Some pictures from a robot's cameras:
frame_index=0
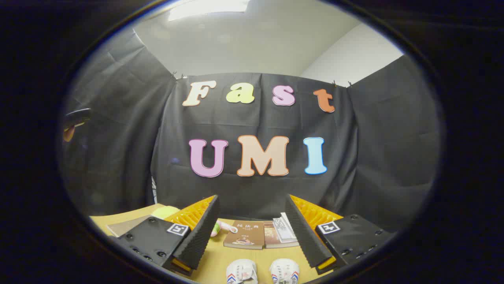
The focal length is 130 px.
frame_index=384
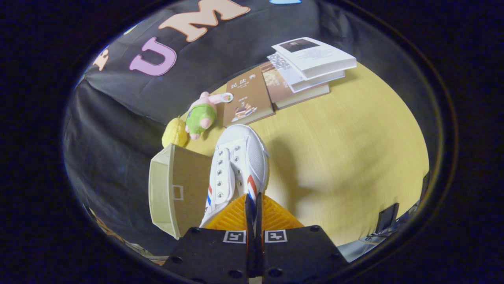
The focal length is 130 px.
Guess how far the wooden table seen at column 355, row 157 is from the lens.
~219 millimeters

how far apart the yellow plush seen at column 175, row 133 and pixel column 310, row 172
~559 millimeters

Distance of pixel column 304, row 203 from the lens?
~250 millimeters

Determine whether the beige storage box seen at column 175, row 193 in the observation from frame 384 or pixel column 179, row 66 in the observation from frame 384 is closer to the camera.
the beige storage box seen at column 175, row 193 in the observation from frame 384

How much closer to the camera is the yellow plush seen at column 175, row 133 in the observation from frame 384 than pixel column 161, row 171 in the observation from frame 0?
306 millimeters

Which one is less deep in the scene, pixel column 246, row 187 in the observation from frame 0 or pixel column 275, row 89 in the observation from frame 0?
pixel column 246, row 187 in the observation from frame 0

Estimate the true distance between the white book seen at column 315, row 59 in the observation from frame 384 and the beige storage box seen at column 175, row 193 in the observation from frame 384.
~486 millimeters

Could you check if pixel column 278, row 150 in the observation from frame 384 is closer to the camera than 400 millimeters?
yes

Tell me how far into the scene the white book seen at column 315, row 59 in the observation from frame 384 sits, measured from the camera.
~219 millimeters

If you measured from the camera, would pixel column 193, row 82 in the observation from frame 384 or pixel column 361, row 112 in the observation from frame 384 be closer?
pixel column 361, row 112 in the observation from frame 384

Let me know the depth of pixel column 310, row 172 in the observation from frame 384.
~267 millimeters

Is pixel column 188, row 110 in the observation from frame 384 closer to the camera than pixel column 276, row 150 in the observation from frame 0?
yes

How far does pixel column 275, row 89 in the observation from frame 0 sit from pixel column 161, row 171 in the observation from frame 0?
~1238 millimeters

